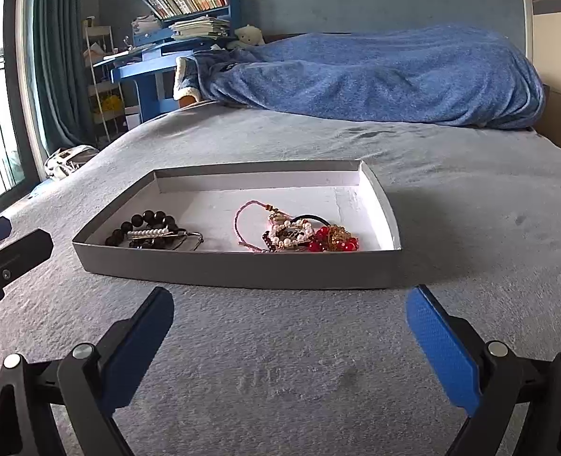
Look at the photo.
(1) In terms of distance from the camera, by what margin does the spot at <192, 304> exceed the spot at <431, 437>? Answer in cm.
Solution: 10.5
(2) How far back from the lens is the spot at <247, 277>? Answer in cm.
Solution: 21.6
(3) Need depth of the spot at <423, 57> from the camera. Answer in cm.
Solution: 81.1
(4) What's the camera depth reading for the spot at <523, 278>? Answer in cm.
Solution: 19.1
